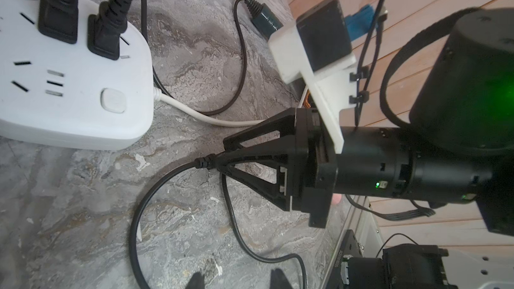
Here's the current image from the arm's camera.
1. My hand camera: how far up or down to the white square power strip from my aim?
Moving 0.064 m up aligns it.
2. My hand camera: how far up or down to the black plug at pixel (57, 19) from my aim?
Moving 0.100 m up aligns it.
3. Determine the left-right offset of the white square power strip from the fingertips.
It comes to 0.108 m to the left.
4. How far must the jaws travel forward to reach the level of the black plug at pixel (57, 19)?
About 0.084 m, forward only.
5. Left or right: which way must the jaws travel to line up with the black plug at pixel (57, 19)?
The black plug at pixel (57, 19)? left.
